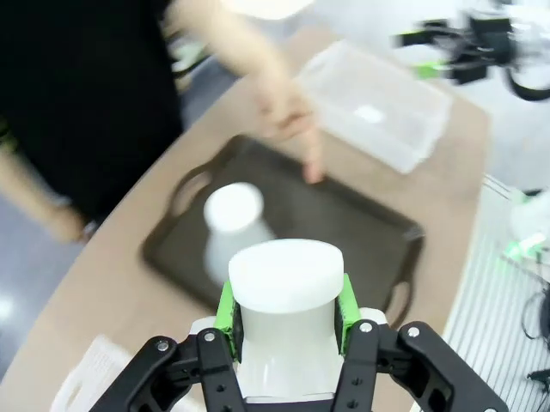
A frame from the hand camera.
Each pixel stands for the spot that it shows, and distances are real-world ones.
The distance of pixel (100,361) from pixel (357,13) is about 147.1 centimeters.
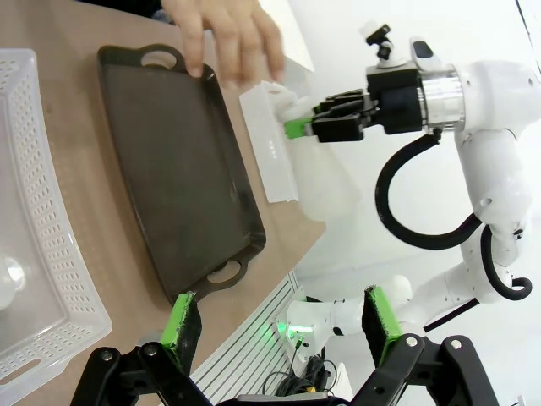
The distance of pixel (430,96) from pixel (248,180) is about 39.5 centimeters.
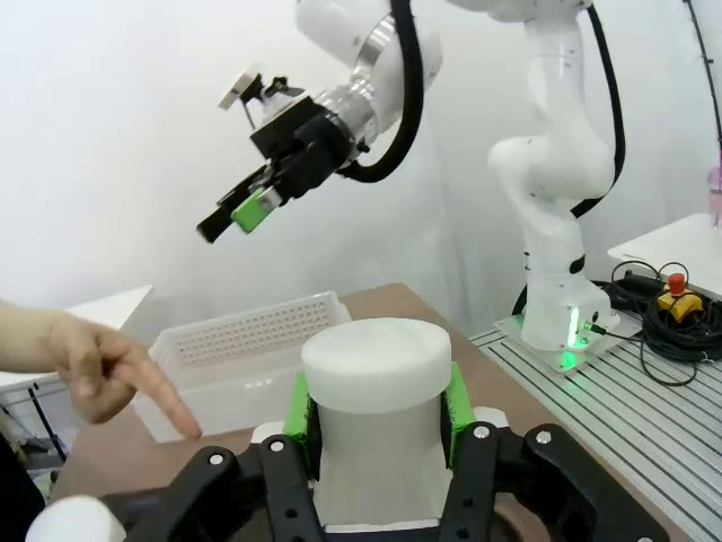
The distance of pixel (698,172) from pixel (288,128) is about 212.2 centimeters.
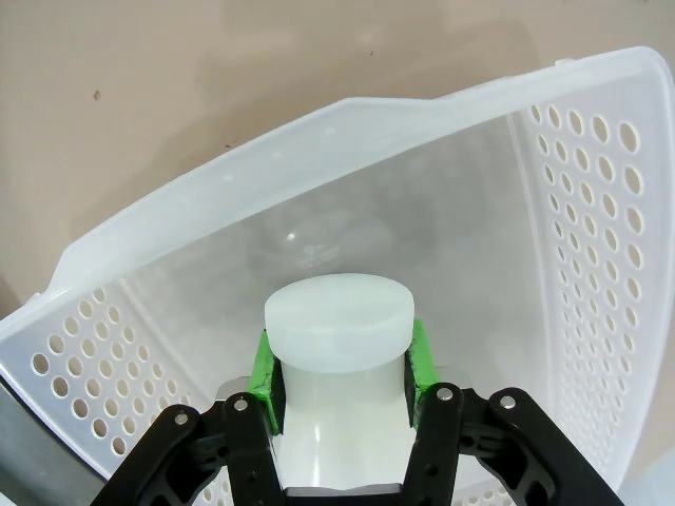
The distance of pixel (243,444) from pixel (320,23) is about 13.4 centimeters.
